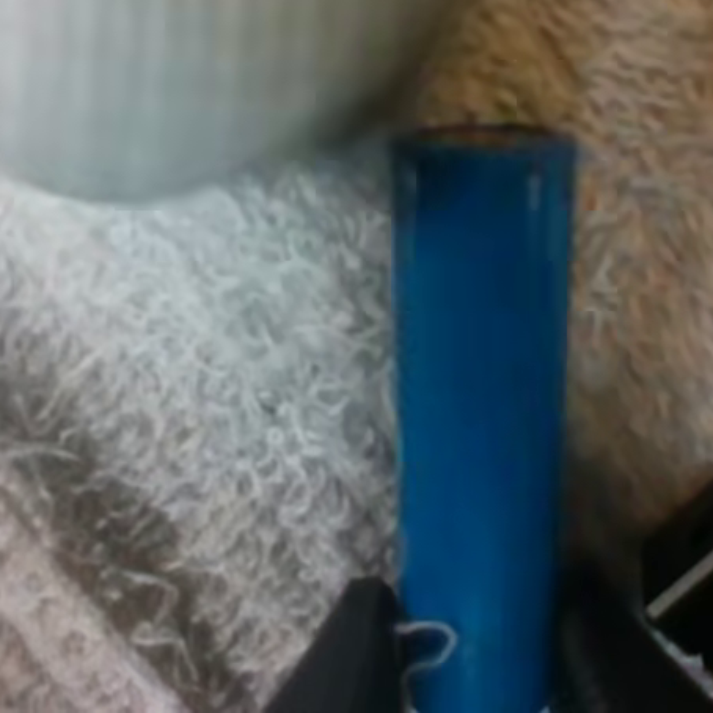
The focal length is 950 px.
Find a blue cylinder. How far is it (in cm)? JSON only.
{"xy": [484, 193], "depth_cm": 7.4}
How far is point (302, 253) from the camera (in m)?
0.109
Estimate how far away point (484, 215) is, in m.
0.075
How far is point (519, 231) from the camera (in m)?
0.075
